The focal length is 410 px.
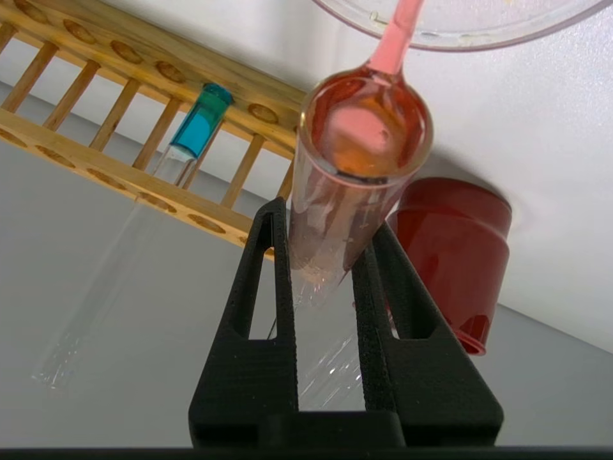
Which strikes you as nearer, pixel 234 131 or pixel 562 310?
pixel 234 131

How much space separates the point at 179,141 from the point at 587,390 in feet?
1.67

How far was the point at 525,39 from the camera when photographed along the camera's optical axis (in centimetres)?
10.1

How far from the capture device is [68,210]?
40.0 cm

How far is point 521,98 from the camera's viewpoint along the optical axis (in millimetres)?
178

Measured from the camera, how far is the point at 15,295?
0.38 metres

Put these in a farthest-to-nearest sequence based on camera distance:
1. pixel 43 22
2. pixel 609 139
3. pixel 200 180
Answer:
1. pixel 200 180
2. pixel 43 22
3. pixel 609 139

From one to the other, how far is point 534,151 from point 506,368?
1.092 feet

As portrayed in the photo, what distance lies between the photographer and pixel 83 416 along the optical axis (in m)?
0.37

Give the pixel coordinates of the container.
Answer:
[454, 29]

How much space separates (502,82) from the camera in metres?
0.17

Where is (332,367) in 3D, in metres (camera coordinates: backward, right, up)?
(-0.425, 0.026, -0.140)

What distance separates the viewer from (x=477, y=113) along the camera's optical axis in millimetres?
196

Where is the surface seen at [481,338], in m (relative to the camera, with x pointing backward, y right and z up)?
(-0.232, 0.096, -0.060)

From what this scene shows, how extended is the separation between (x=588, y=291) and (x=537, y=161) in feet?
0.62

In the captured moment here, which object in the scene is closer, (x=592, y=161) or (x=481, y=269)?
(x=592, y=161)

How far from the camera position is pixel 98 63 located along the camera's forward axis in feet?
0.84

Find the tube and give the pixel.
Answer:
[355, 185]

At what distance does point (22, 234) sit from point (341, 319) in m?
0.33
